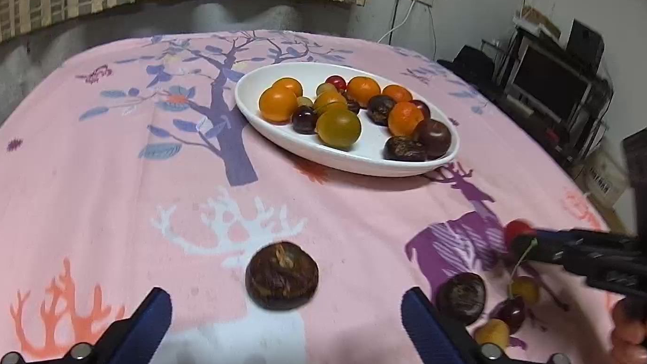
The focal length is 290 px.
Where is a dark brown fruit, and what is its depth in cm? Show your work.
Position in the image: (282, 282)
Edge pixels: (244, 276), (318, 276)
Size in the image = 318 − 244 = 74 px
Actual size ≈ 4.1 cm
Depth = focal length × actual size ÷ size in the image = 290 × 4.1 ÷ 74 = 16.1 cm
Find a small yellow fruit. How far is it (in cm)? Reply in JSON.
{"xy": [492, 332], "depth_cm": 13.5}
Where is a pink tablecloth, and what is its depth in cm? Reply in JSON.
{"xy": [78, 194], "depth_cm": 19.1}
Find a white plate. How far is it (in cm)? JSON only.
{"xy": [284, 140], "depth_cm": 22.5}
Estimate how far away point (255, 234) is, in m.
0.193
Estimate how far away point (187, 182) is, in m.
0.220
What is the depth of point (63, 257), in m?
0.151
